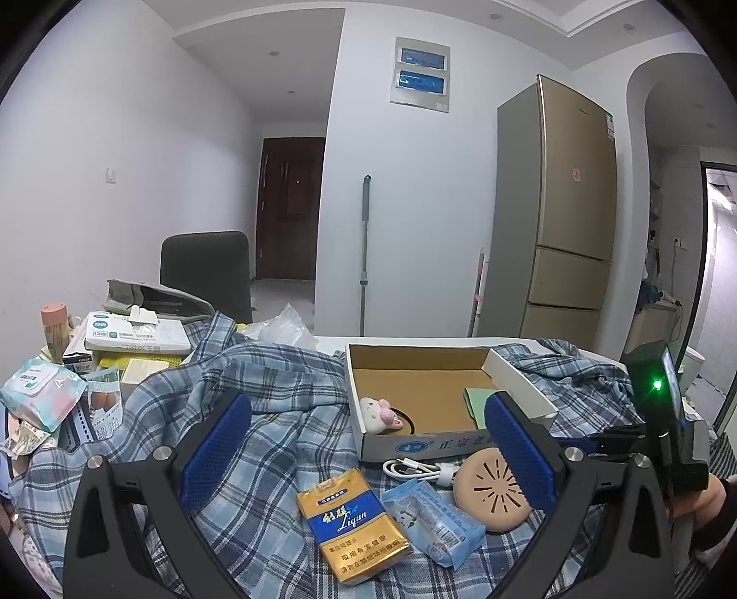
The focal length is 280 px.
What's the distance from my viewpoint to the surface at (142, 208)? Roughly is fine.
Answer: 1.4 m
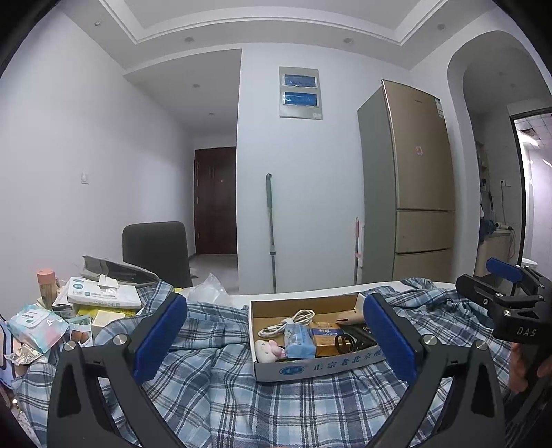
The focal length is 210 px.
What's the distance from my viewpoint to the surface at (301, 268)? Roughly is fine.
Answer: 1.5 m
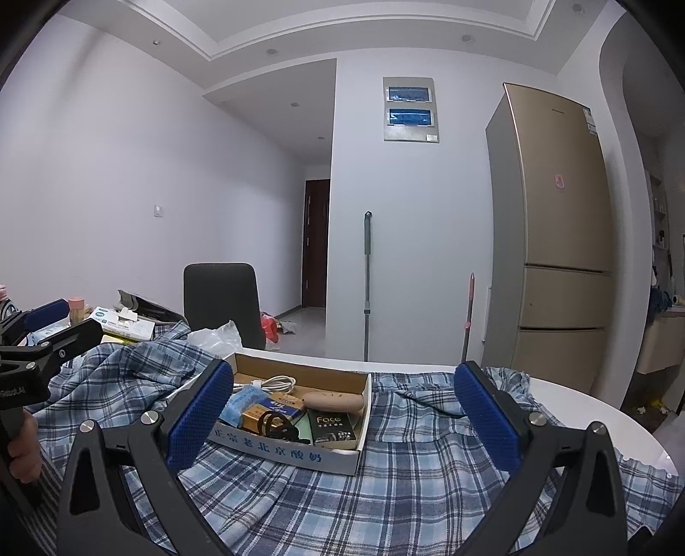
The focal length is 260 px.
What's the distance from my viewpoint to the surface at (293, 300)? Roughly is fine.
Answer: 4.2 m
